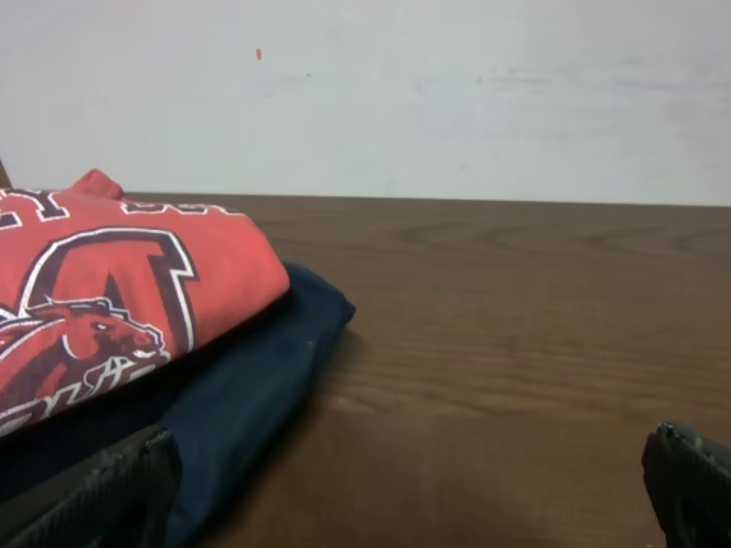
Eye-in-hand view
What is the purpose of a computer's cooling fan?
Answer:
A cooling fan moves air through the computer to carry heat away from its components.
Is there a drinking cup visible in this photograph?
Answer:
No, there is not.
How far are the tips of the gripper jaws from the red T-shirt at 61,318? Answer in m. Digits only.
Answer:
0.166
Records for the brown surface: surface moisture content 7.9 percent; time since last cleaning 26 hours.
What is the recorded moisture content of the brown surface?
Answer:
7.9 percent
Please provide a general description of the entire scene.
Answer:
Folded red fabric bearing a printed horse design and lettering rests on dark navy fabric at the left of a brown surface with a visible grain. The remainder of the surface is largely clear, and a pale, slightly marked wall stands behind it. Dark gripper fingers are visible at the lower left and lower right edges.
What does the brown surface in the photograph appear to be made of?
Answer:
The brown surface appears to be made of wood or a wood-grain material.
